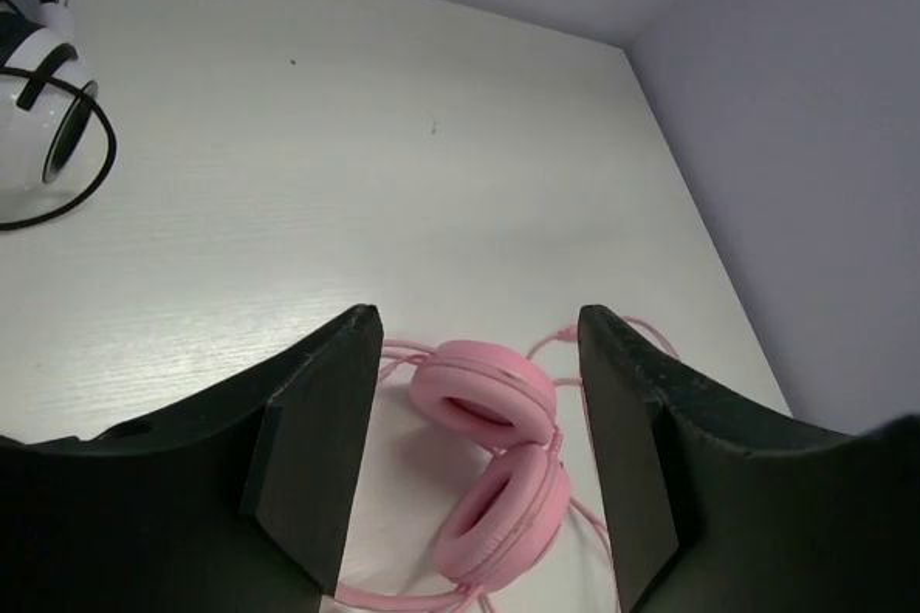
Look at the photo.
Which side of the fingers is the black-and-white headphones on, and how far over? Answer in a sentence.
It's 229 millimetres to the left.
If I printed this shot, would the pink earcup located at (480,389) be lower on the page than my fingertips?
Yes.
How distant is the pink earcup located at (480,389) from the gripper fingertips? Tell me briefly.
Roughly 260 millimetres.
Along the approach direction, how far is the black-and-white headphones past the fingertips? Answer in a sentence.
The black-and-white headphones are 183 millimetres ahead.
